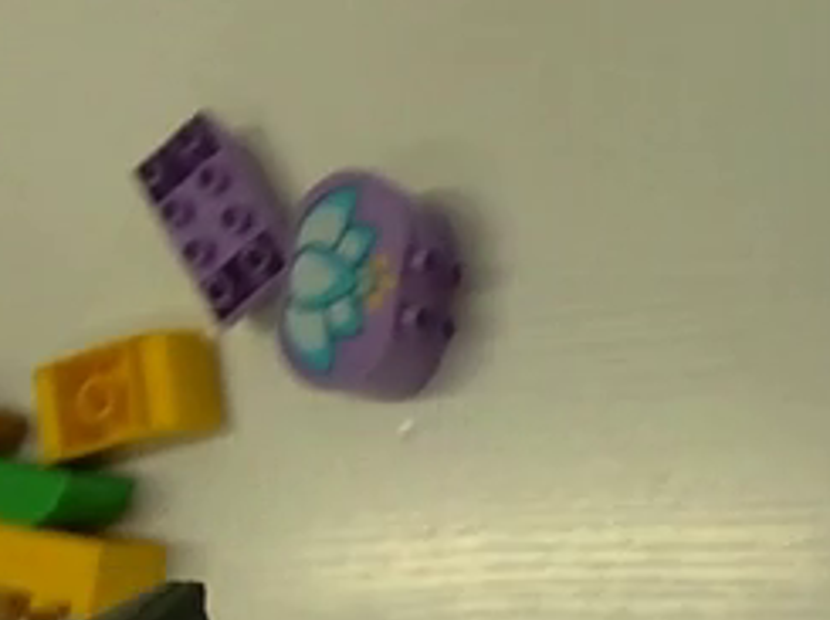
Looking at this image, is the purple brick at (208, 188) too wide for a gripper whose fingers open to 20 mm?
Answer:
Yes
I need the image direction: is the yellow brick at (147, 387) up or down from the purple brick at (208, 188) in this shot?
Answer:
down
